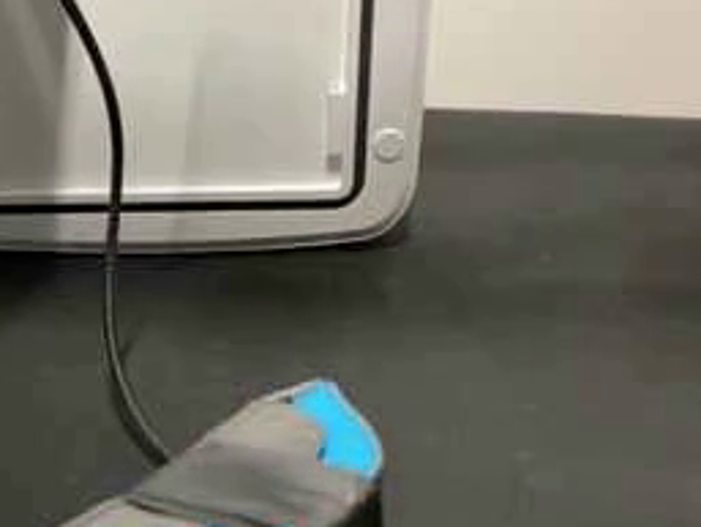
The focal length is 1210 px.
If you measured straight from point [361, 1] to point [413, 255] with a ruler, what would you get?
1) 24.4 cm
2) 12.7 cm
2
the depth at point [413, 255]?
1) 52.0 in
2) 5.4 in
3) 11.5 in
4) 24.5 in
4
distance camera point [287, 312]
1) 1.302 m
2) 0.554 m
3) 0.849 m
2
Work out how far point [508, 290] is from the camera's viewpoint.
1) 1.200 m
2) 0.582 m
2
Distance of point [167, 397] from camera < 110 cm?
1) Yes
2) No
1
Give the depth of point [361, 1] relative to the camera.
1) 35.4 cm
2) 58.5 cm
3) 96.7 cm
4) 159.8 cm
2
